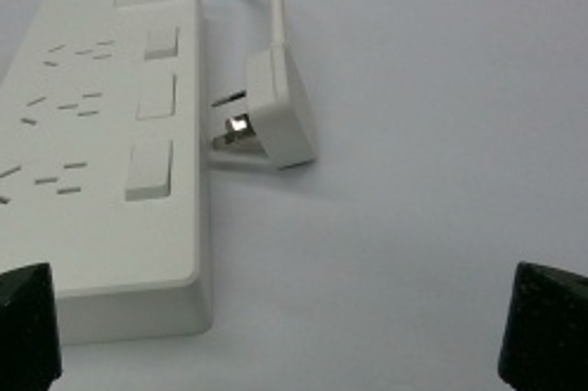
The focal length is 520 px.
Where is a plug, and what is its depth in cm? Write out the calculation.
Location: (269, 131)
Endpoints: (263, 53), (263, 167)
Size in the image = 167 − 53 = 114 px
Real size ≈ 4.3 cm
Depth = focal length × real size ÷ size in the image = 520 × 4.3 ÷ 114 = 19.6 cm
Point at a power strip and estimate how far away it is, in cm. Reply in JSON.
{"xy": [79, 193], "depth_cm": 16.7}
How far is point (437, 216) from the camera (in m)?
0.18
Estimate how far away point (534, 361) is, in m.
0.09
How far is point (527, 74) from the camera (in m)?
0.23
